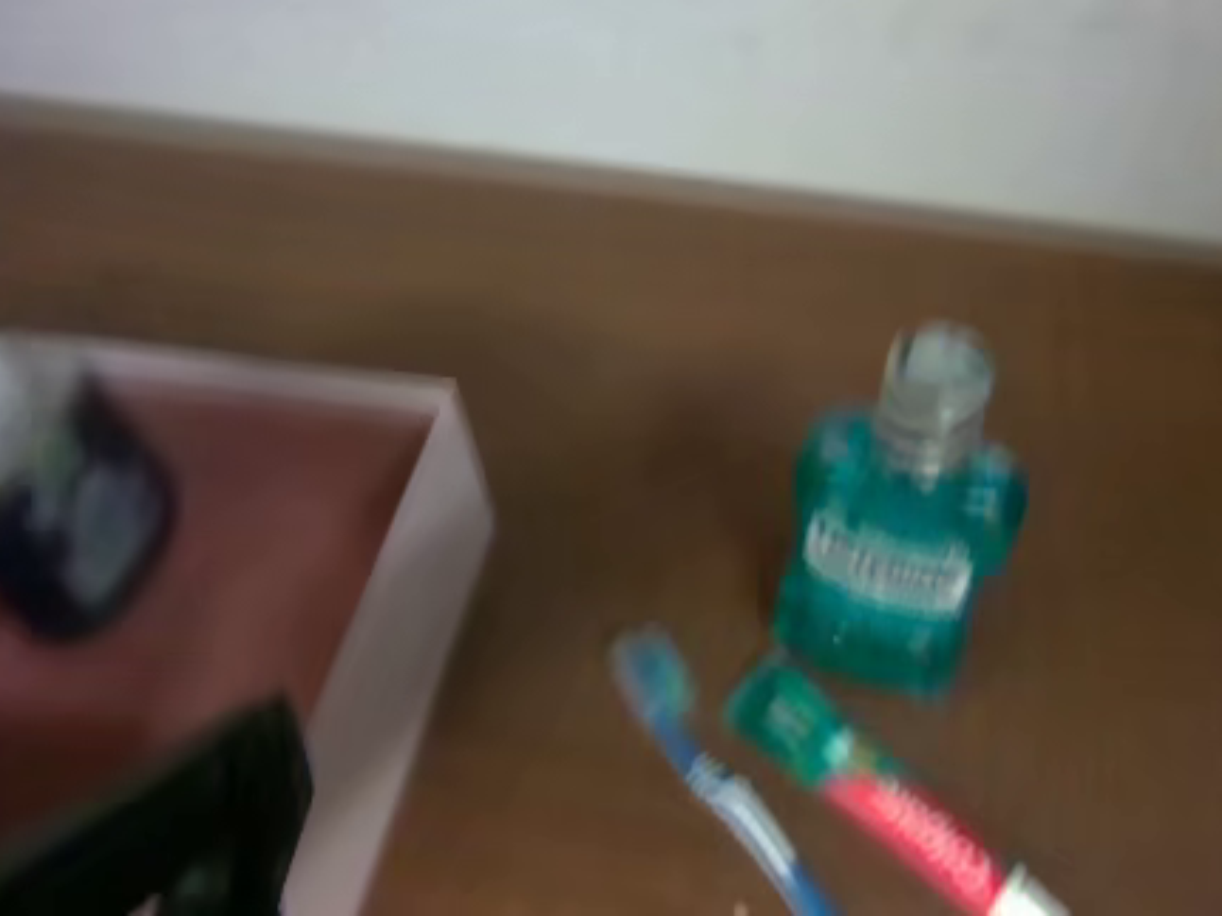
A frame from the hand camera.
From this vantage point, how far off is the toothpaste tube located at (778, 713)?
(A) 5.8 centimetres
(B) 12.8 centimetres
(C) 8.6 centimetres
(C)
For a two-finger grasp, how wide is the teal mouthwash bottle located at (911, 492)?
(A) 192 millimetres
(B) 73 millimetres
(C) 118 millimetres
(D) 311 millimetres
(B)
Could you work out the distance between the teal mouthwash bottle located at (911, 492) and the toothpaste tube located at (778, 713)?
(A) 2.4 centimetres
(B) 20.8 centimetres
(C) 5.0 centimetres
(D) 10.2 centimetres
(B)
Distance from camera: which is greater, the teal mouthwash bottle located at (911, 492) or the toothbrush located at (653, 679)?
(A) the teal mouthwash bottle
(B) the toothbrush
(B)
